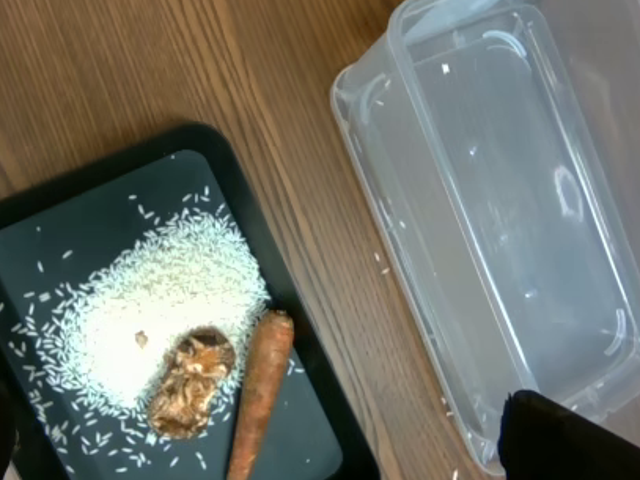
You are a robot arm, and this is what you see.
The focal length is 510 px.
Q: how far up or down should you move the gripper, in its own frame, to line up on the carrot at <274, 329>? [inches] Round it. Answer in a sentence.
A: Move the gripper 5 in down.
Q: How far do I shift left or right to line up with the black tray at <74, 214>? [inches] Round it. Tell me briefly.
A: 5 in to the left.
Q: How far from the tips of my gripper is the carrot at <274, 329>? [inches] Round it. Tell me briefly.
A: 9 in.
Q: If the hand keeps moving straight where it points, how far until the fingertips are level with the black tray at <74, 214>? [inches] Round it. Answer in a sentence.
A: The black tray at <74, 214> is 9 in ahead.
